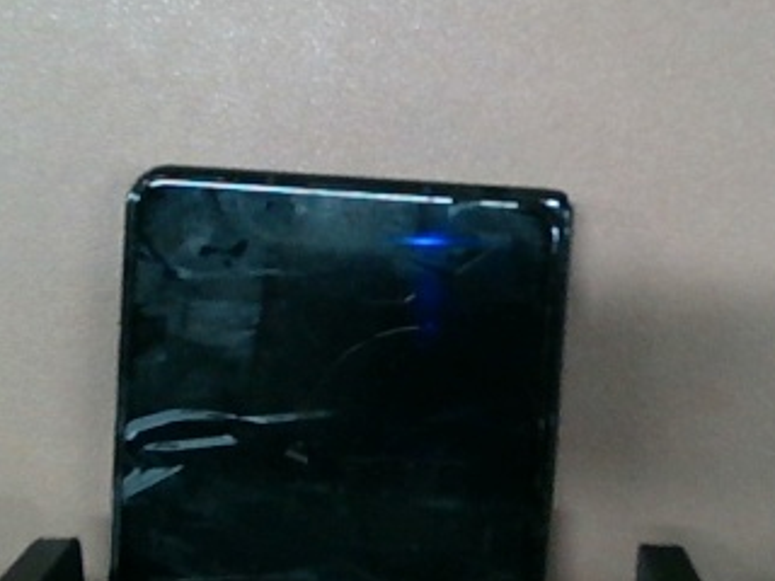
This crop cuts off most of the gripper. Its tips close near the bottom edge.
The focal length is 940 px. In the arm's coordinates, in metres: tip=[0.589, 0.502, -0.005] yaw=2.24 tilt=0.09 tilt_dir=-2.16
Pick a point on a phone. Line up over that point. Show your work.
Phone: at (345, 342)
Going straight down, the gripper lands at: (368, 567)
Gap right in the picture ≈ -0.002 m
Gap up in the picture ≈ 0.042 m
Picture right, in the arm's axes = (cos(yaw), sin(yaw)) = (cos(2.24), sin(2.24)) = (-0.620, 0.784)
Picture up, in the arm's axes = (-sin(yaw), cos(yaw)) = (-0.784, -0.620)
Move = gap right × picture right + gap up × picture up = -0.002 × (-0.620, 0.784) + 0.042 × (-0.784, -0.620) = (-0.032, -0.028) m
Goal = tip + move = (0.589, 0.502) + (-0.032, -0.028) = (0.557, 0.474) m
Length of the move = √((-0.032)² + (-0.028)²) = 0.043 m
Lined up to begin with (within 0.02 m)? 0.043 ≥ 0.02, so no
